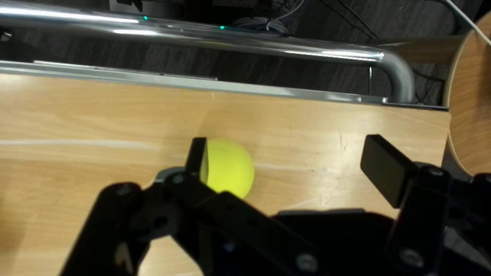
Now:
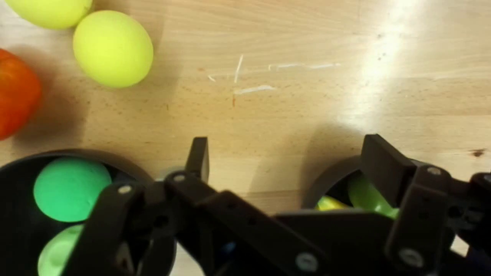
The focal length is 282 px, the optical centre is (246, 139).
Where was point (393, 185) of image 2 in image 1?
on the gripper
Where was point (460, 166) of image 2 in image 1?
out of view
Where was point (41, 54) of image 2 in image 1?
out of view
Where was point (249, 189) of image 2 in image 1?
out of view
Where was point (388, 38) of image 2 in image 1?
hidden
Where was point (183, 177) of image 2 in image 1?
on the gripper
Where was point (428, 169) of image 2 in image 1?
on the gripper
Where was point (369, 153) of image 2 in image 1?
on the gripper
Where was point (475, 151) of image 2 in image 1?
out of view
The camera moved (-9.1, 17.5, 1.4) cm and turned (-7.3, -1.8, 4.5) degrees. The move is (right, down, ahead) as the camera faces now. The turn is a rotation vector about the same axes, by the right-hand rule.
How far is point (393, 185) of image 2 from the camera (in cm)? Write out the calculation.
In image 1: it moves with the camera, so can't triangulate
Depth ≈ 12.6 cm
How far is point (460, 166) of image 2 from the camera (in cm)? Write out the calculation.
In image 1: out of view, so can't triangulate
Depth ≈ 33.8 cm
